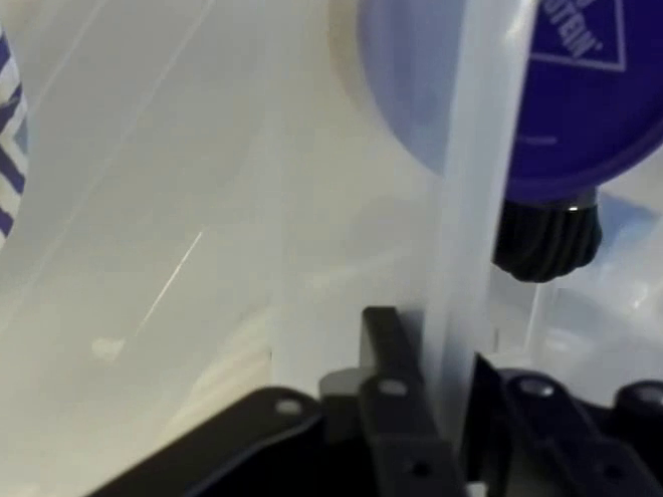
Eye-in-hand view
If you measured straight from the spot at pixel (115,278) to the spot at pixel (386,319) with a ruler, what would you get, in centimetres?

19.2 centimetres.

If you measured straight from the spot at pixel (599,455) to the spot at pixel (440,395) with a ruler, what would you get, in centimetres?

3.9 centimetres.

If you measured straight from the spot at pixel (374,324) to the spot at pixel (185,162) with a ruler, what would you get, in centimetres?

18.3 centimetres.

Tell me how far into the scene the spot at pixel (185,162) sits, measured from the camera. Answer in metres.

0.320 metres.

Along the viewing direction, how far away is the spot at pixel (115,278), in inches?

12.6 inches.

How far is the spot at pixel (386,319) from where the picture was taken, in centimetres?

16.1 centimetres.

